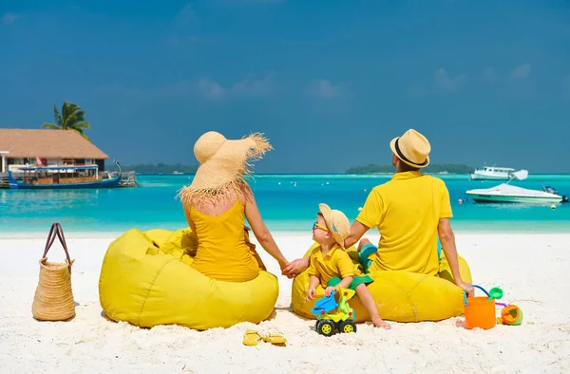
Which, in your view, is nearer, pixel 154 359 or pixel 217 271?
pixel 154 359

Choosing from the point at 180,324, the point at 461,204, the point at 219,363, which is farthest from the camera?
the point at 461,204

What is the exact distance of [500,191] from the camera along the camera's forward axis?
1036 inches

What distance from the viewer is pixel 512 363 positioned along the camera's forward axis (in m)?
3.26

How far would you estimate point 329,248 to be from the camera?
13.5 feet

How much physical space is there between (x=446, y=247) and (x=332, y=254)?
36.3 inches

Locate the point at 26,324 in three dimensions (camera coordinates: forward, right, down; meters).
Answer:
(4.13, -2.03, 1.08)

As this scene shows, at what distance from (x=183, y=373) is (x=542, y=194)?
2601 centimetres

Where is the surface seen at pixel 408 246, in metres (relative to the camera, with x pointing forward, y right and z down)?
(4.15, 0.97, 0.47)

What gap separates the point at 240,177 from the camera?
4172 millimetres

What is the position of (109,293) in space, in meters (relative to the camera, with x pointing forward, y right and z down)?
(4.07, -1.35, 0.83)

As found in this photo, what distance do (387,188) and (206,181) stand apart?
55.4 inches

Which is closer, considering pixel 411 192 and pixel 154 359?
pixel 154 359

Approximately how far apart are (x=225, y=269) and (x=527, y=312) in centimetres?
264

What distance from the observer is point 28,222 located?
1700 cm

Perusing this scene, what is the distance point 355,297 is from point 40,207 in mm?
23239

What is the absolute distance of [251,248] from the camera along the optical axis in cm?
426

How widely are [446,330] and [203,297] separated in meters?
1.81

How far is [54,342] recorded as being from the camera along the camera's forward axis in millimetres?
3645

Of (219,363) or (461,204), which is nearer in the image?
(219,363)

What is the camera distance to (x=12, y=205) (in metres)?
24.6

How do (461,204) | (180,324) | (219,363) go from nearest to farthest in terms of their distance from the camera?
(219,363) → (180,324) → (461,204)

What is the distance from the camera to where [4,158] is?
42.1 metres
